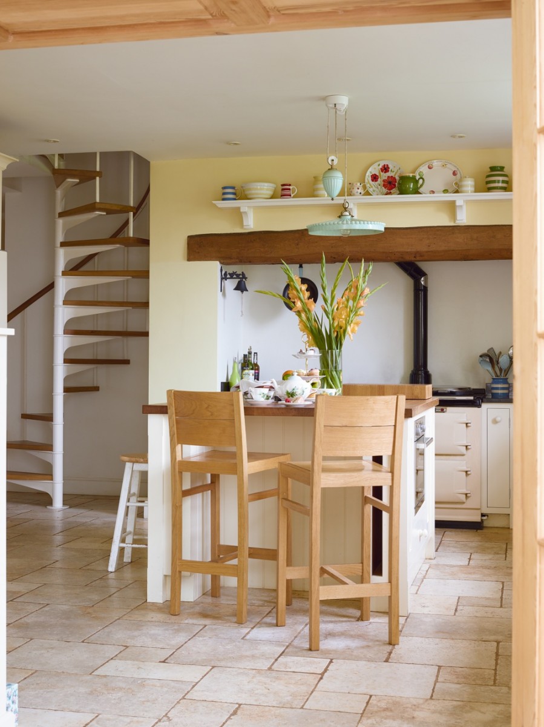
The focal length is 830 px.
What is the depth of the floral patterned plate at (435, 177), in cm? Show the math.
Edges: (415, 173), (461, 173)
True span: about 32.8 cm
Span in the image = 461 - 415 = 46 px
Distance = focal length * true span / span in the image = 830 * 32.8 / 46 = 591.8 cm
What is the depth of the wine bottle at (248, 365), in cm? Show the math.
Edges: (247, 353), (247, 380)
True span: about 21.2 cm
Span in the image = 380 - 353 = 27 px
Distance = focal length * true span / span in the image = 830 * 21.2 / 27 = 651.7 cm
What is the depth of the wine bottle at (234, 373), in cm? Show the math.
Edges: (235, 357), (233, 387)
True span: about 23.2 cm
Span in the image = sqrt((235 - 233)^2 + (387 - 357)^2) = 30 px
Distance = focal length * true span / span in the image = 830 * 23.2 / 30 = 641.9 cm
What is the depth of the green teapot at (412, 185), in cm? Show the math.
Edges: (397, 183), (424, 183)
True span: about 18.9 cm
Span in the image = 424 - 397 = 27 px
Distance = focal length * true span / span in the image = 830 * 18.9 / 27 = 581.0 cm
